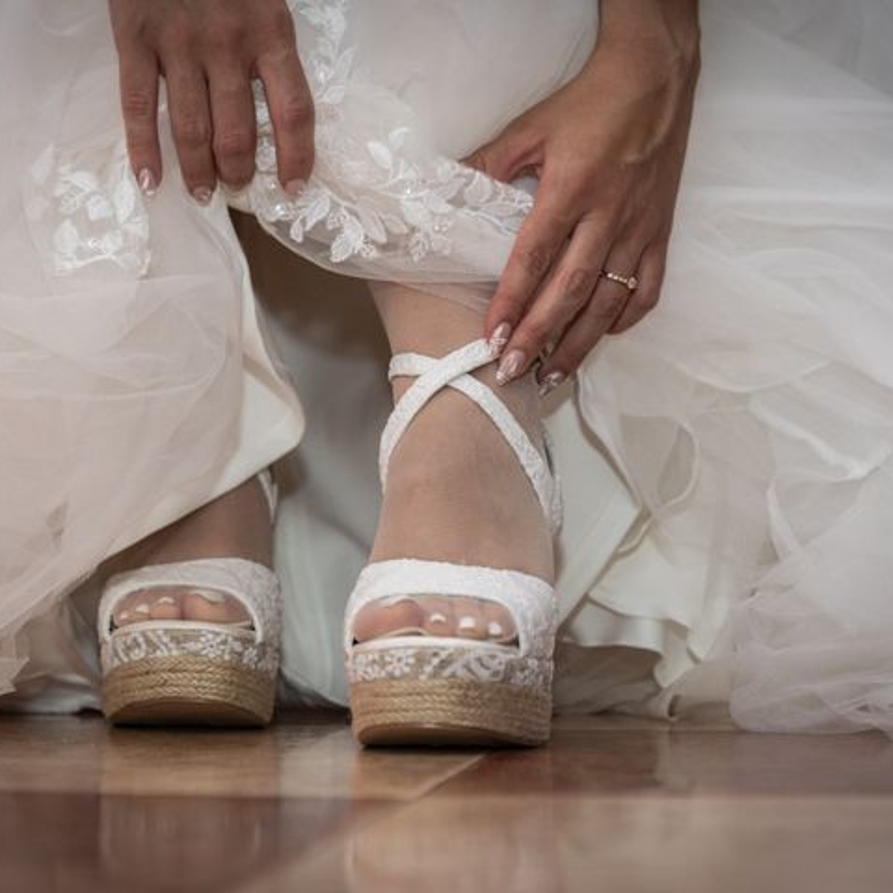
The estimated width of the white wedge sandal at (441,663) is ten centimetres.
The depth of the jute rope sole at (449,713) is one hundred thirteen centimetres.
